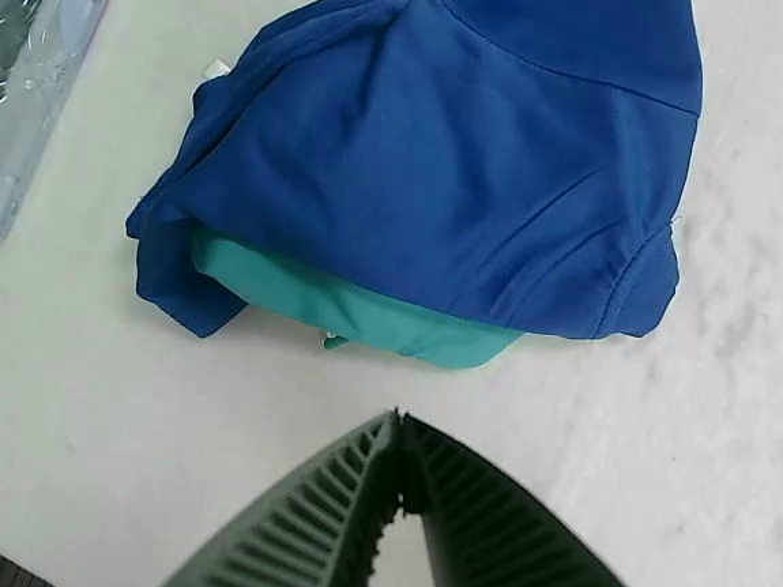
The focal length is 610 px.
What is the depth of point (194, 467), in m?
0.323
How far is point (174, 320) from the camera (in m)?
0.339
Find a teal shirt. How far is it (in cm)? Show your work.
Pixel: (396, 323)
Endpoints: (192, 263), (488, 360)
Size in pixels = sqrt((488 - 192)^2 + (360 - 263)^2) = 311 px
Physical size: about 13.8 cm
Depth = focal length * physical size / size in pixels = 610 * 13.8 / 311 = 27.1 cm
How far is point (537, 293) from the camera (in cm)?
26.5
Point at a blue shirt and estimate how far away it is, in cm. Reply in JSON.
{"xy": [463, 168], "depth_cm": 26.0}
